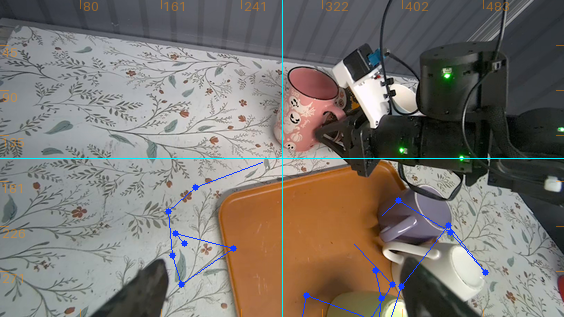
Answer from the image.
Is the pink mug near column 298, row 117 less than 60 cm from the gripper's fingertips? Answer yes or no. yes
